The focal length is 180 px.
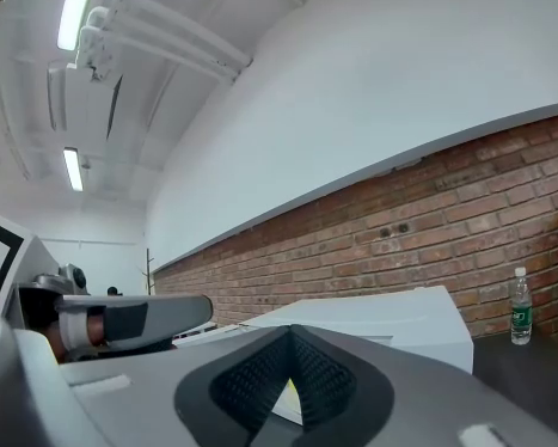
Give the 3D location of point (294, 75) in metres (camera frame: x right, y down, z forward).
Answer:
(0.073, -0.843, 0.880)

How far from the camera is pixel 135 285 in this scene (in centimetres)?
339.9

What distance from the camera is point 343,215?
76.0cm

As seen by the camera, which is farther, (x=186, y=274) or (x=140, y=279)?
(x=140, y=279)

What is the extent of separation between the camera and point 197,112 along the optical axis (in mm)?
1968

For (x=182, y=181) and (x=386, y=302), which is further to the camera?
(x=182, y=181)

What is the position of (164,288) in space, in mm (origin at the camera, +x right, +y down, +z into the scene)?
(-2084, 1131, 2860)

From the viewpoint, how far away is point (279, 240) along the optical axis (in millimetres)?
1017

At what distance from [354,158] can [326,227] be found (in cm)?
33.2

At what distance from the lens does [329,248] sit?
31.28 inches

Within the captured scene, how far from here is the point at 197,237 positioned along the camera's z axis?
4.881 feet

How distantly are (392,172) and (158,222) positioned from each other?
3213 millimetres

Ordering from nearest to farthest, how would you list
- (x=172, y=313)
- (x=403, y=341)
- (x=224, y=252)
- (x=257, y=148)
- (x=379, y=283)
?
1. (x=172, y=313)
2. (x=403, y=341)
3. (x=379, y=283)
4. (x=257, y=148)
5. (x=224, y=252)

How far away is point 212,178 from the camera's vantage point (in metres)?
1.390

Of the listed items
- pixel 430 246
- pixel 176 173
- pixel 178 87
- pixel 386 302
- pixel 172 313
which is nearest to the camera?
pixel 172 313

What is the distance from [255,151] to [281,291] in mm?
819

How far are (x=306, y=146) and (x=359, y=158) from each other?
26.2 cm

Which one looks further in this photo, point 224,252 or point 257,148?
point 224,252

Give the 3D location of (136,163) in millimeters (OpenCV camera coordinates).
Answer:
(-2443, -1064, 2651)

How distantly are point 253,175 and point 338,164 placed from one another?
515 mm

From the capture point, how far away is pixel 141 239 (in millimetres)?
3792

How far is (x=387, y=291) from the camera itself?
1.940 feet

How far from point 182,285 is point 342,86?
252.4 centimetres
